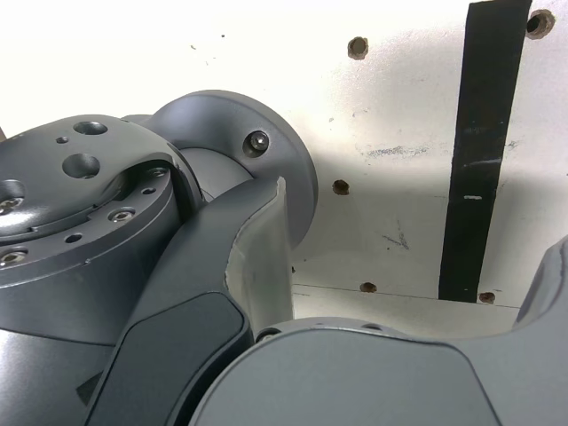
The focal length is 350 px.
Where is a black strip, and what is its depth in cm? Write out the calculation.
Position in the image: (479, 150)
Edges: (455, 144), (503, 153)
Span in pixels = √((503 - 455)² + (153 - 144)²) = 49 px
Actual span ≈ 2.0 cm
Depth = focal length · actual span / span in pixels = 350 · 2.0 / 49 = 14.3 cm
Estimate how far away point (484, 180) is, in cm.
15.8
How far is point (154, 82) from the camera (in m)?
0.180
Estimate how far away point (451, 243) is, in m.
0.180
